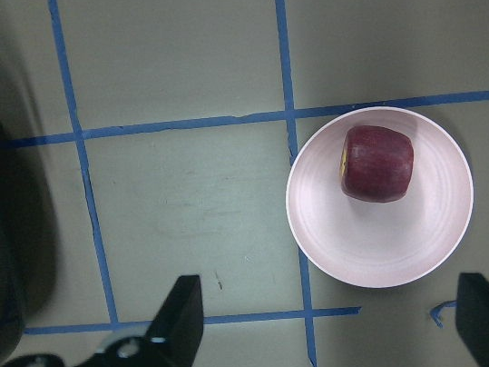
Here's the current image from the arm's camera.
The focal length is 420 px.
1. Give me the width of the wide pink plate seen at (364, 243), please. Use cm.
19.6 cm.
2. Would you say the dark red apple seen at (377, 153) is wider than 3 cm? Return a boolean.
True
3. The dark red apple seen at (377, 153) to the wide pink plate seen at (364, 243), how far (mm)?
131 mm.
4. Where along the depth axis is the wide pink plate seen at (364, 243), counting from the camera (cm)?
48.1 cm.
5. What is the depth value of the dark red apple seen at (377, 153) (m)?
0.391 m.
